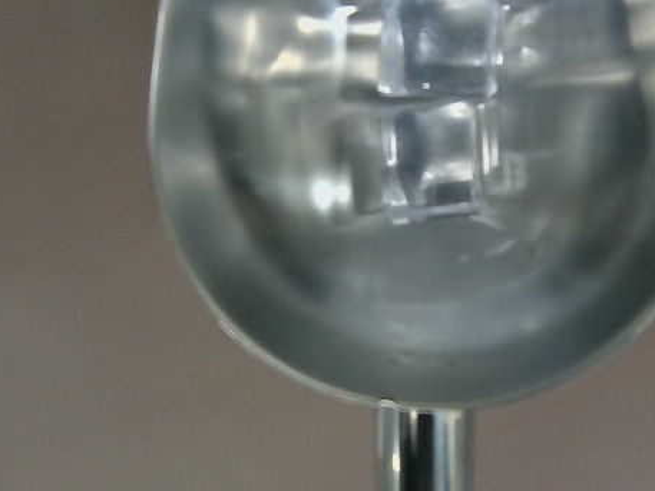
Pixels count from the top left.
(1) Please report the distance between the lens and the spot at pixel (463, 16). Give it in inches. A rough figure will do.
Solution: Somewhere near 5 inches.
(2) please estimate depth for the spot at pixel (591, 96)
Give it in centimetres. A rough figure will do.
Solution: About 11 centimetres.
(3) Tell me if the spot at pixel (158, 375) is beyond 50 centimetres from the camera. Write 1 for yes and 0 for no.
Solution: 0
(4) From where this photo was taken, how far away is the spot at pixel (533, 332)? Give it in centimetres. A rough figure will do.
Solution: It's roughly 10 centimetres from the lens.
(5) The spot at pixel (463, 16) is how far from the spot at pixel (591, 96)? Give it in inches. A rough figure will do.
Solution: Around 1 inch.
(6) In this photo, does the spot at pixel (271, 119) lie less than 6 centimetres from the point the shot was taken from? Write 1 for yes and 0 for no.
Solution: 0
